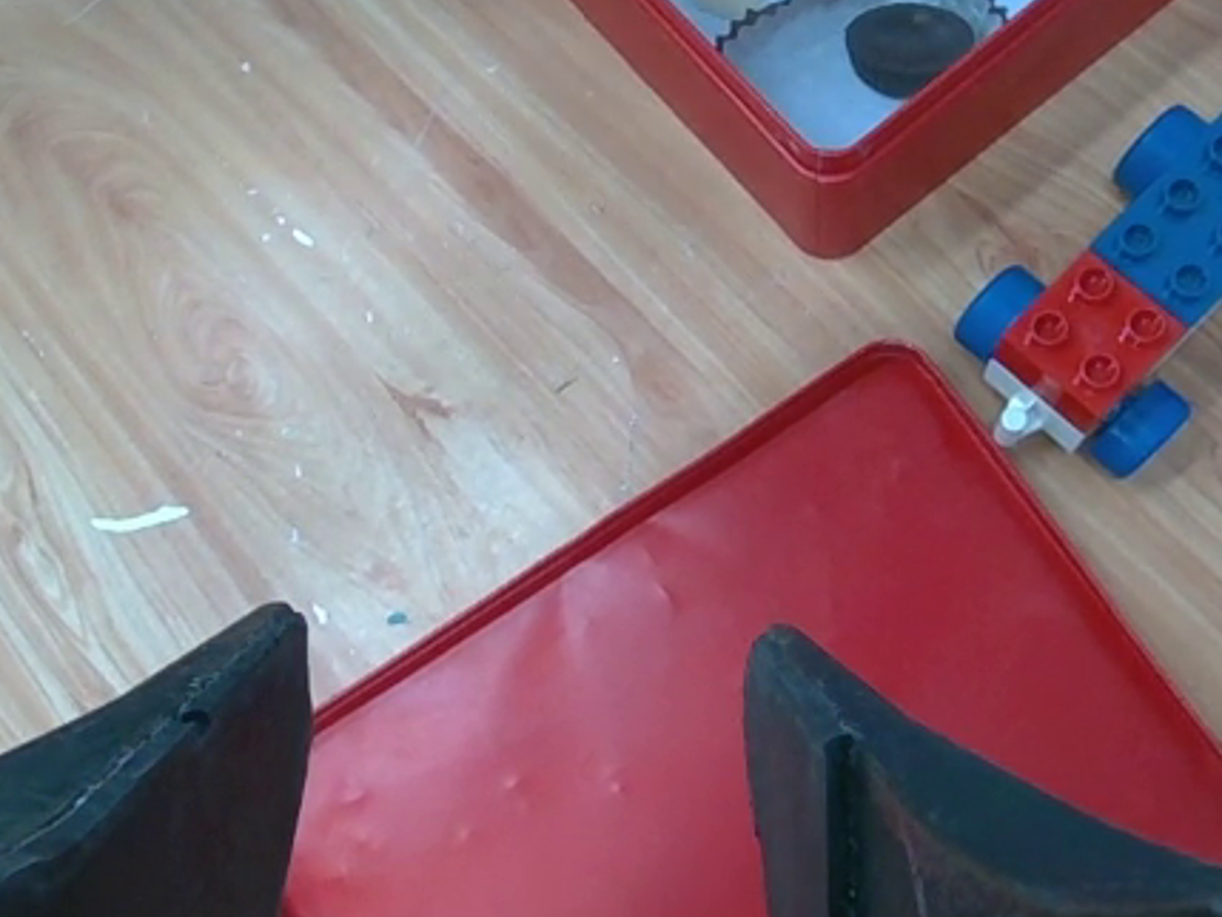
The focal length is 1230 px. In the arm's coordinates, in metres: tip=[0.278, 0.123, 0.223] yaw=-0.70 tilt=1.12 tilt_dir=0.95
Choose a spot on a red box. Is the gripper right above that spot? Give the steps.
Red box: at (838, 192)
Going straight down, the gripper lands at: (674, 720)
Error right in the image ≈ 0.051 m
Error up in the image ≈ 0.135 m
Image right, in the arm's axes = (cos(yaw), sin(yaw)) = (cos(-0.70), sin(-0.70)) = (0.765, -0.644)
Image up, in the arm's axes = (-sin(yaw), cos(yaw)) = (0.644, 0.765)
Move = error right × image right + error up × image up = 0.051 × (0.765, -0.644) + 0.135 × (0.644, 0.765) = (0.126, 0.070) m
New position = tip + move = (0.278, 0.123) + (0.126, 0.070) = (0.404, 0.193) m
Length of the move = √(0.126² + 0.070²) = 0.144 m
Lined up (within 0.02 m)? 0.144 ≥ 0.02, so no
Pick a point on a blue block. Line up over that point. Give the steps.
Blue block: at (1217, 212)
Going straight down, the gripper lands at: (674, 720)
Error right in the image ≈ 0.144 m
Error up in the image ≈ 0.120 m
Image right, in the arm's axes = (cos(yaw), sin(yaw)) = (cos(-0.70), sin(-0.70)) = (0.765, -0.644)
Image up, in the arm's axes = (-sin(yaw), cos(yaw)) = (0.644, 0.765)
Move = error right × image right + error up × image up = 0.144 × (0.765, -0.644) + 0.120 × (0.644, 0.765) = (0.187, -0.001) m
New position = tip + move = (0.278, 0.123) + (0.187, -0.001) = (0.465, 0.122) m
Length of the move = √(0.187² + (-0.001)²) = 0.187 m
Lined up before the move (within 0.02 m)? 0.187 ≥ 0.02, so no
